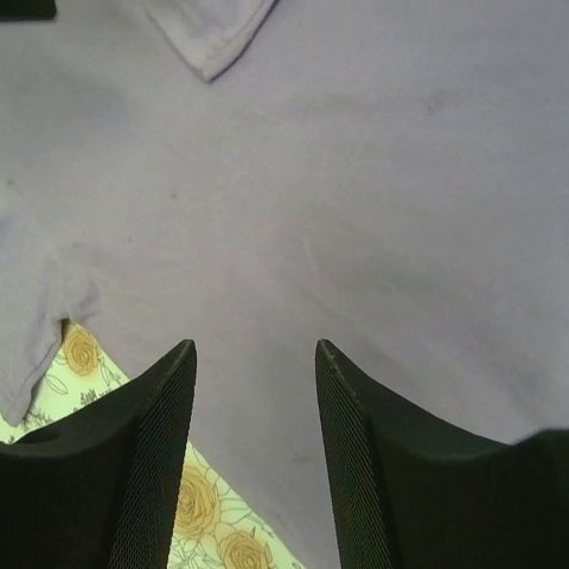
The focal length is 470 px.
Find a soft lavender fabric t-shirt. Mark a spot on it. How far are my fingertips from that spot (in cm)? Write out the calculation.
Where the fingertips would meet: pixel (254, 349), depth ≈ 14.9 cm
Soft lavender fabric t-shirt: pixel (402, 184), depth ≈ 19.5 cm
Forward = object depth - fingertip depth = 19.5 - 14.9 = 4.6 cm
Right of the fingertips ≈ 6.2 cm
Down from the fingertips ≈ -6.3 cm
Total distance = sqrt(forward^2 + right^2 + down^2) = sqrt(4.6^2 + 6.2^2 + (-6.3)^2) = 10.0 cm
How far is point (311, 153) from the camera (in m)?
0.21
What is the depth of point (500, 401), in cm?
18.1
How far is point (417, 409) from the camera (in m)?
0.09
